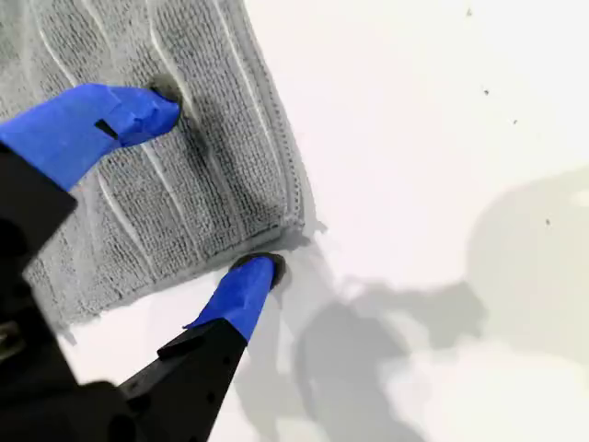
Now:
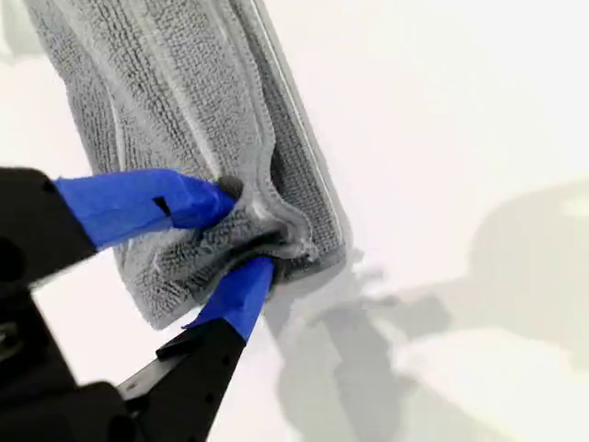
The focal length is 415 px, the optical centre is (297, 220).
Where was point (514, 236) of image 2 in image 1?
[304, 310]
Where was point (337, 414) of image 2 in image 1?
out of view
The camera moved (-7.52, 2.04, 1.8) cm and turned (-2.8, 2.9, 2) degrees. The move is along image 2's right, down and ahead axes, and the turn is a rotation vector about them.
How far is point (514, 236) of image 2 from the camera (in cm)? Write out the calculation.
Same point in image 1: (304, 310)
Lens distortion: small
With the camera's turn undone = (304, 310) rotated by (2.8, -2.9, -2) degrees = (286, 289)
Parallax in x = 286 - 514 = -228 px
Pixels from centre = 286 - 297 = -11 px
Depth = (focal length × move right - pixels from centre × move ahead) / parallax = (415 × (-7.52) - (-11) × 1.8) / (-228) = (-3120.8 - (-19.8)) / (-228) = -3101 / (-228) = 13.6 cm
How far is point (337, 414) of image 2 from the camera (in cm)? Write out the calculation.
Same point in image 1: out of view, so can't triangulate
Depth ≈ 17.9 cm
